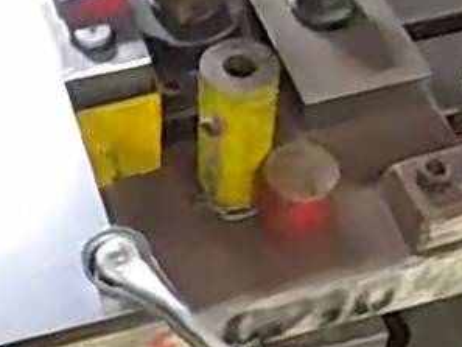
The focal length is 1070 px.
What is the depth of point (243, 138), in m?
0.553
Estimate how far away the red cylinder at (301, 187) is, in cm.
57.9
